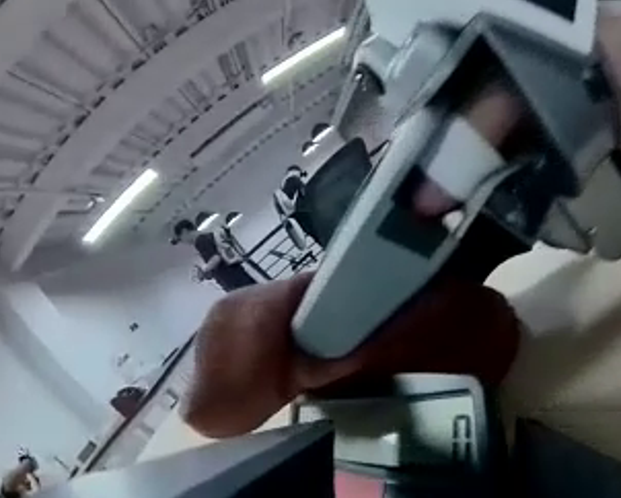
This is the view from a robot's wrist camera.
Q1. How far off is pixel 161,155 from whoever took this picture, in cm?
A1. 471.5 cm from the camera.

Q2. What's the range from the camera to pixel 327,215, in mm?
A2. Pixel 327,215 sits about 1435 mm away.

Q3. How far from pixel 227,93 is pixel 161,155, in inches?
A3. Approximately 51.3 in.

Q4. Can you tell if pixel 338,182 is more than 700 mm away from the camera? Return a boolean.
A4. true

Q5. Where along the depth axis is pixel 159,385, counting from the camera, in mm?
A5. About 1676 mm.

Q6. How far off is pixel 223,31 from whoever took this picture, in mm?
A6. About 2900 mm.

